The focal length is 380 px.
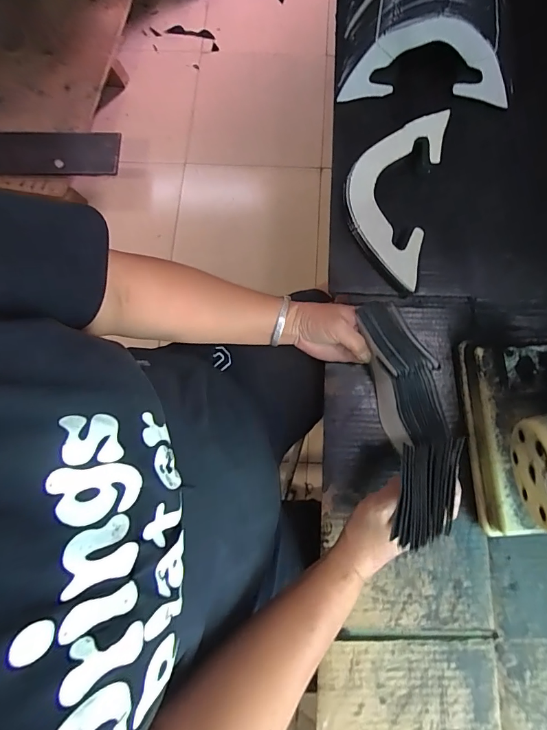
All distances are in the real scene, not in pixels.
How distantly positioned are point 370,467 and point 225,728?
0.826ft

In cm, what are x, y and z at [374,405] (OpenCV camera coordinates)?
(13.9, 4.5, 50.7)

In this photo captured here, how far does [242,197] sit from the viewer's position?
55.90 inches

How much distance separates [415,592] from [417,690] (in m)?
0.09

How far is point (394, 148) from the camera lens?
18.47 inches

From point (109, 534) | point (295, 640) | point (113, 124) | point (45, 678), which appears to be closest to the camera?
point (45, 678)

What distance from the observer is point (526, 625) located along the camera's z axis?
1.495ft

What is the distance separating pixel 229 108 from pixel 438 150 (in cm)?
123.7

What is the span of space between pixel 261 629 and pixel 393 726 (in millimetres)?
212

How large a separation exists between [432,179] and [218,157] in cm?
110.2

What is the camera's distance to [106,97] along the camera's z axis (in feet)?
4.87

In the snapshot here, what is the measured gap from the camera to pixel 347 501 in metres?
0.49

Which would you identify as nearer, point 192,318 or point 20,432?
point 20,432

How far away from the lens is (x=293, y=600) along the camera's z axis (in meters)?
0.41

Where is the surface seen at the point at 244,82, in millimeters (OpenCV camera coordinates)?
(-111, -1146, 1382)

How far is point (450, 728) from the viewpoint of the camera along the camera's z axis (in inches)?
18.25

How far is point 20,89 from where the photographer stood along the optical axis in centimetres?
140.8

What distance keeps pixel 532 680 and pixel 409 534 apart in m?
0.29

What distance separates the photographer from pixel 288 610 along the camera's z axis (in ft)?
1.33

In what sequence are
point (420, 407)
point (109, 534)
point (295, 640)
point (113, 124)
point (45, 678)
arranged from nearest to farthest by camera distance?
point (45, 678) < point (109, 534) < point (295, 640) < point (420, 407) < point (113, 124)

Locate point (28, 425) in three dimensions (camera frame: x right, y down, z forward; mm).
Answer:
(-127, 26, 239)

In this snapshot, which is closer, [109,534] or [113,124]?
[109,534]

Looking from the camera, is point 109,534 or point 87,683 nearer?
point 87,683
